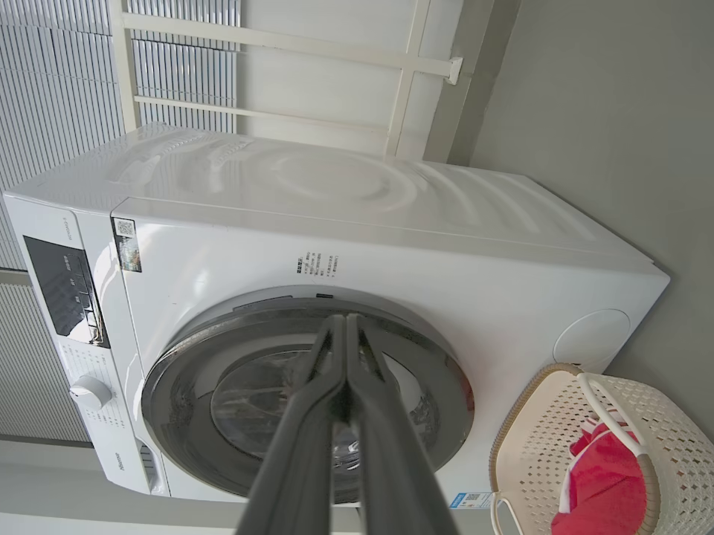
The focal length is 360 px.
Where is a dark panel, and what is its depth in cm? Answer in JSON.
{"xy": [63, 285], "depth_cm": 47.4}
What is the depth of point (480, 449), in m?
0.667
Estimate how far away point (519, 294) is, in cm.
48.0
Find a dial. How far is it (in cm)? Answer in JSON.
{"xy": [91, 391], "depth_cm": 56.5}
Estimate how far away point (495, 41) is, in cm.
101.3
